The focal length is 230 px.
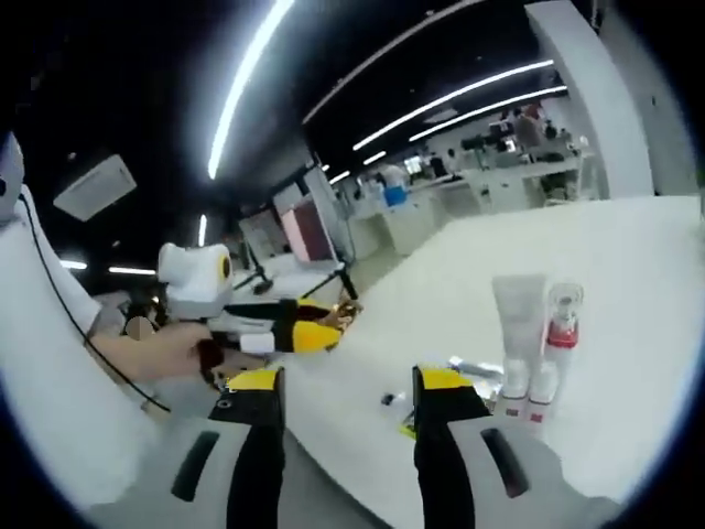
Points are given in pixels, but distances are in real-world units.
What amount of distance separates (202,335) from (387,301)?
0.56 metres

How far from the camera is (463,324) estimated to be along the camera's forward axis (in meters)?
0.43

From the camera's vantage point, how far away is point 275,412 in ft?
0.23

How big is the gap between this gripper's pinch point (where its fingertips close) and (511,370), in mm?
153

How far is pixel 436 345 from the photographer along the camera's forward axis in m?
0.41

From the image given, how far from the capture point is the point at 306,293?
677 millimetres

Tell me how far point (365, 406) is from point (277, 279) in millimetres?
732

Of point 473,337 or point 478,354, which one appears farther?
point 473,337

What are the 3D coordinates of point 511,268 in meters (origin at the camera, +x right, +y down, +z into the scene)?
(0.436, 0.007, 0.514)

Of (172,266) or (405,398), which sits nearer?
(172,266)

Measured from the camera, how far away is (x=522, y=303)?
0.589 ft

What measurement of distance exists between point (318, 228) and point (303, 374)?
44.7cm

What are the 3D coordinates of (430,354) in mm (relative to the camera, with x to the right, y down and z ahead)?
(154, 167, 400)

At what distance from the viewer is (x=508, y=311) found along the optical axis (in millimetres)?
193

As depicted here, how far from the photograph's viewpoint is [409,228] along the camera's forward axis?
2932mm

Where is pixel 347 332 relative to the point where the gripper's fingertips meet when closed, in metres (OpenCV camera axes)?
(-0.014, 0.125, 0.491)

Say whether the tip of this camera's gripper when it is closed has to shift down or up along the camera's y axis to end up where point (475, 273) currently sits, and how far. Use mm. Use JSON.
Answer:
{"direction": "up", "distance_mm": 33}

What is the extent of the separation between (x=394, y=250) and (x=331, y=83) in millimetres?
2709

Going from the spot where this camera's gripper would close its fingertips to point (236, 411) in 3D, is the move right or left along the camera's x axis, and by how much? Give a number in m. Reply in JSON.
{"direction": "left", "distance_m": 0.054}

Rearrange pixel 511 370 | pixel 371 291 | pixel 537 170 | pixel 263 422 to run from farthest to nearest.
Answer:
pixel 537 170 → pixel 371 291 → pixel 511 370 → pixel 263 422

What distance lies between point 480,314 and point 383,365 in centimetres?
22.9

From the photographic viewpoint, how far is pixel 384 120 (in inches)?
155.99

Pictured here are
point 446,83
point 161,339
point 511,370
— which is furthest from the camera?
point 446,83

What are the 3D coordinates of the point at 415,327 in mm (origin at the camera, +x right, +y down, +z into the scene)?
(153, 141, 503)

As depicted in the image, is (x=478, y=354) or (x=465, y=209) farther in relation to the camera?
(x=465, y=209)

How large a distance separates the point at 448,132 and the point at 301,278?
15.479ft

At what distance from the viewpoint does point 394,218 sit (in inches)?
119.66
